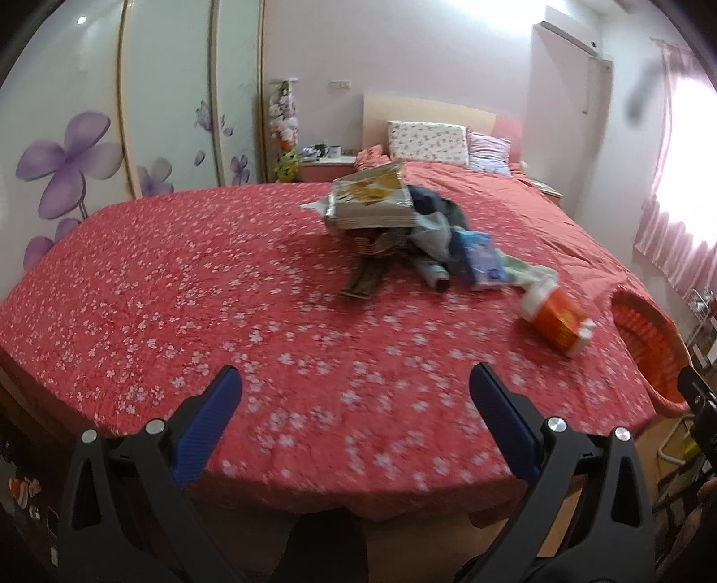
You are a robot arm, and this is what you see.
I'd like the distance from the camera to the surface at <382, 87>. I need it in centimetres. Roughly 178.2 cm from the viewpoint.
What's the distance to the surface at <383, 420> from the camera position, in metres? Approximately 0.170 m.
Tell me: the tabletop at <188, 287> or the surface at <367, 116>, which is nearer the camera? The tabletop at <188, 287> is nearer the lens.
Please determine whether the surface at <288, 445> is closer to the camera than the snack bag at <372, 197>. Yep.
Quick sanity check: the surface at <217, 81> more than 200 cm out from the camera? Nope.
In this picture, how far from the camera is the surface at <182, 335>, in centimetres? About 21.2 cm.
